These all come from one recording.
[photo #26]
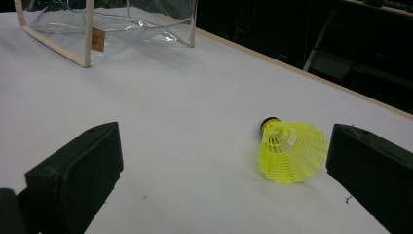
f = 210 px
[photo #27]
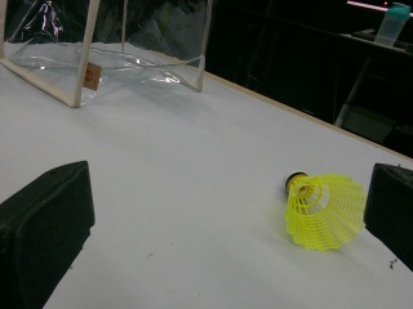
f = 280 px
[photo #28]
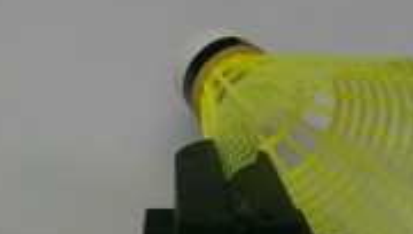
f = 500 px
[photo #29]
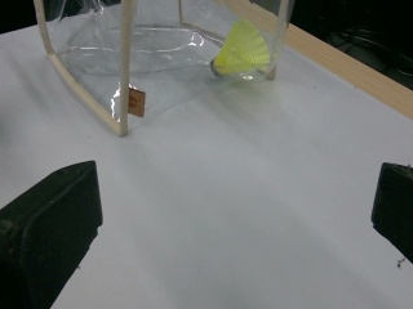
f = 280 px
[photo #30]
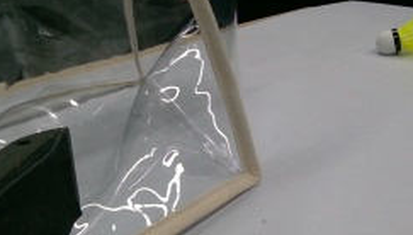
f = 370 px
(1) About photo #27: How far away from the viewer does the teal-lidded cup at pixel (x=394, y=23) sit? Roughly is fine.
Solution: 1115 millimeters
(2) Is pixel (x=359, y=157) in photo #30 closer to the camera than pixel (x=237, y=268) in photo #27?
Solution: no
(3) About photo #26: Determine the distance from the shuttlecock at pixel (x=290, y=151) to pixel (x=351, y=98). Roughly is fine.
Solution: 227 millimeters
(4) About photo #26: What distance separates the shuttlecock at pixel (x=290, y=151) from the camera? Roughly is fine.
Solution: 225 millimeters
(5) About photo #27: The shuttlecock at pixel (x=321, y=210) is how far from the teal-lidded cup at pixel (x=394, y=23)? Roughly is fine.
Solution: 1223 millimeters
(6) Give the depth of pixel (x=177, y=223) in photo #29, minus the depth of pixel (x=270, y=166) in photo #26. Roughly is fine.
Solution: 41 millimeters
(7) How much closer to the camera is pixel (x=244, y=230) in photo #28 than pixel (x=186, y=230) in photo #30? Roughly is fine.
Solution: 122 millimeters
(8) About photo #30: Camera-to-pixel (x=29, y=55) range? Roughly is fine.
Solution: 401 millimeters
